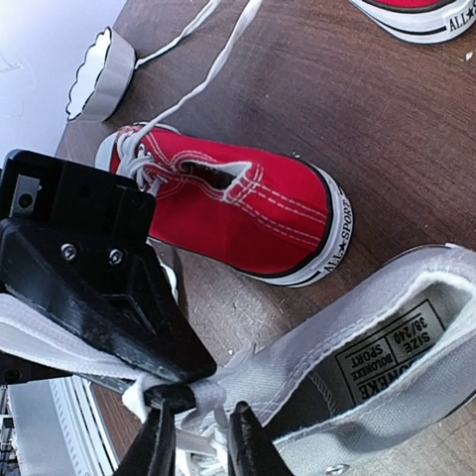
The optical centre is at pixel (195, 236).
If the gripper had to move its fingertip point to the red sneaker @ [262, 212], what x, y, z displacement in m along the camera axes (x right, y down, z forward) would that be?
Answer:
0.022, -0.063, 0.025
